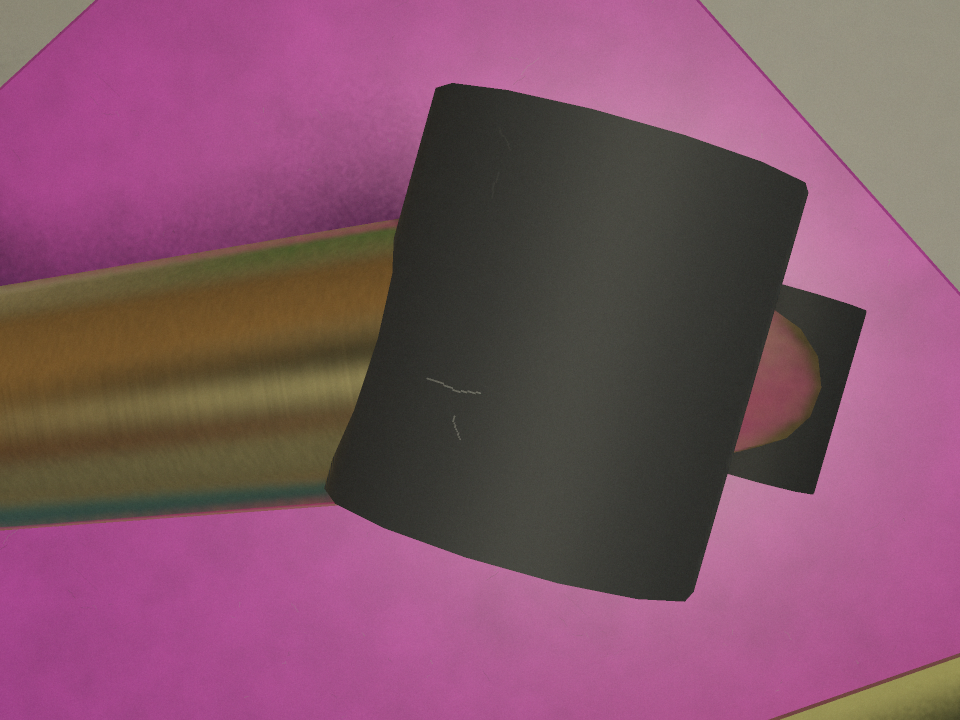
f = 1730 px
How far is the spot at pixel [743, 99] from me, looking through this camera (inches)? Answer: 39.0 inches
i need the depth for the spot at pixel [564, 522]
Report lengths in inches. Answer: 13.0 inches
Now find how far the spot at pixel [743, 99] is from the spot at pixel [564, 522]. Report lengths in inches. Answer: 27.4 inches
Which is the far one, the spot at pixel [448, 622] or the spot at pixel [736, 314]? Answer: the spot at pixel [448, 622]
